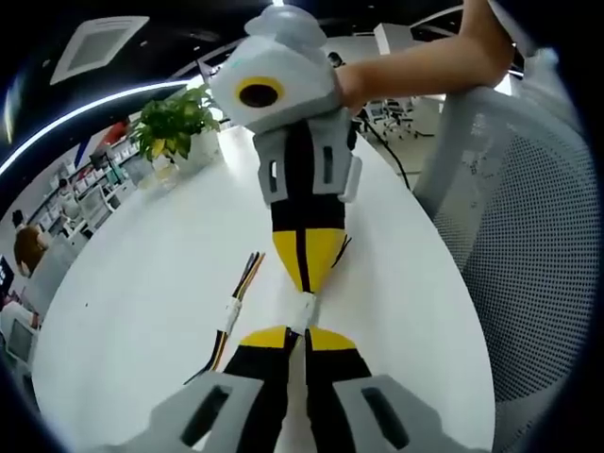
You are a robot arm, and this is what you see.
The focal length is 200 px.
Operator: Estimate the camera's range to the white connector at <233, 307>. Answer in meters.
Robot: 0.159
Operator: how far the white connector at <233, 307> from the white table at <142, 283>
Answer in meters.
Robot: 0.189
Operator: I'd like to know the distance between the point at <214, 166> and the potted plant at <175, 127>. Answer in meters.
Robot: 0.196
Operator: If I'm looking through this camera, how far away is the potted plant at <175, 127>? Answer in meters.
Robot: 0.468
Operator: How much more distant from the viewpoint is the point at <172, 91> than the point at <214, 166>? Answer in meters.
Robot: 3.081
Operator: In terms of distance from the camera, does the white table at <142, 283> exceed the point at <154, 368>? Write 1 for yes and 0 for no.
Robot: 1
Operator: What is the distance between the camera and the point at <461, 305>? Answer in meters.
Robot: 0.114
